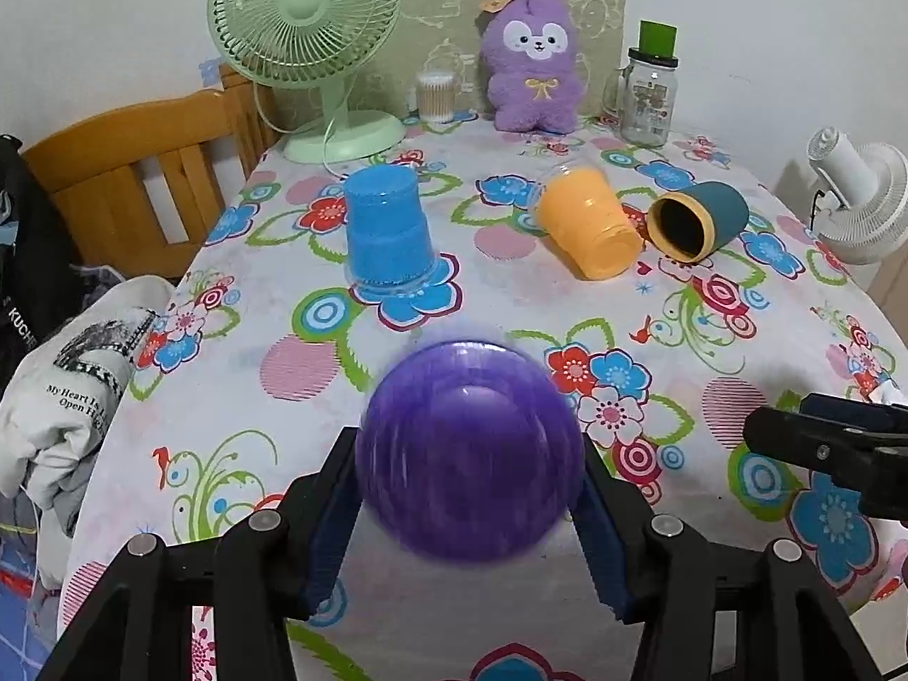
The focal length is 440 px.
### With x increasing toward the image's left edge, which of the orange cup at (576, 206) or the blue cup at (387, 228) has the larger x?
the blue cup

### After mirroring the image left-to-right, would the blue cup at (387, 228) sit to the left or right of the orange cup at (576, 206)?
right

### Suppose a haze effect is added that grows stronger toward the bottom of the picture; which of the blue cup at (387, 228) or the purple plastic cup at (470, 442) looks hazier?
the purple plastic cup

